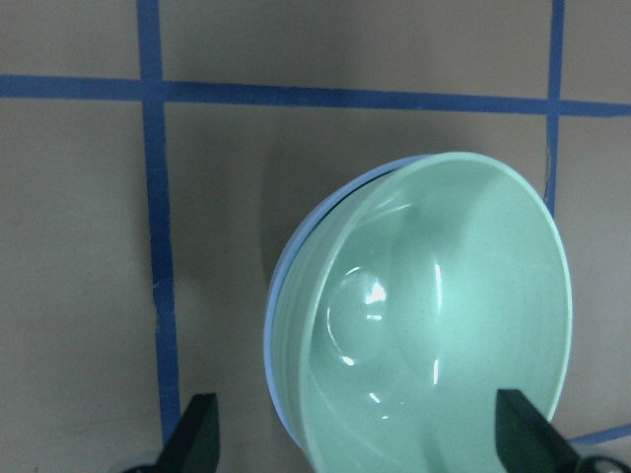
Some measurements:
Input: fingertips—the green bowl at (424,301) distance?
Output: 11.7 cm
